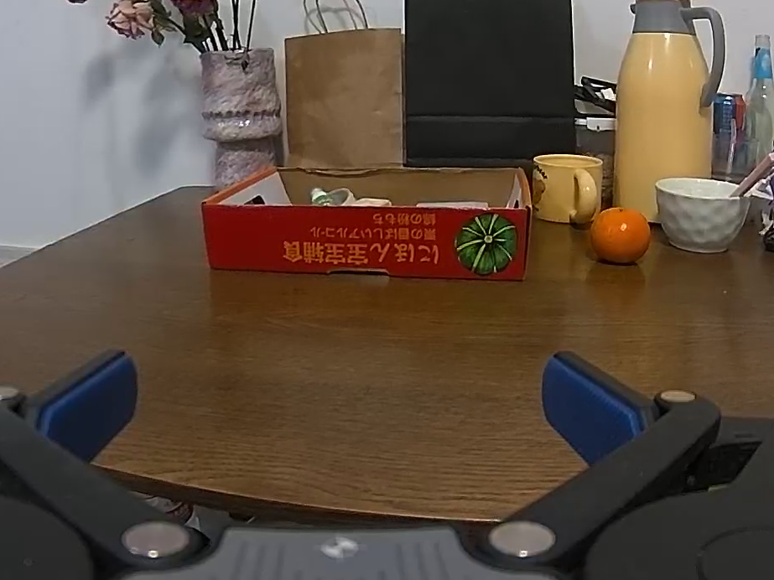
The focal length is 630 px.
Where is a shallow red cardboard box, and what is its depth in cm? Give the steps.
Location: (262, 223)
Edges: (203, 220), (528, 224)
Span in the image = sqrt((528 - 203)^2 + (224 - 220)^2) = 325 px
Real span: about 32.5 cm
Distance from the camera = focal length * real span / span in the image = 630 * 32.5 / 325 = 63.0 cm
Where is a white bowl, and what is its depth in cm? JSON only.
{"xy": [700, 214], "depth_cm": 59.9}
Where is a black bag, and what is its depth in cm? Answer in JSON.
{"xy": [486, 52], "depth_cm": 88.3}
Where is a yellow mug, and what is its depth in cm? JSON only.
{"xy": [565, 192], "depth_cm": 76.6}
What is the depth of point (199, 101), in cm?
113.7
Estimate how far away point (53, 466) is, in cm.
6.6
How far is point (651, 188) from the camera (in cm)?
74.0
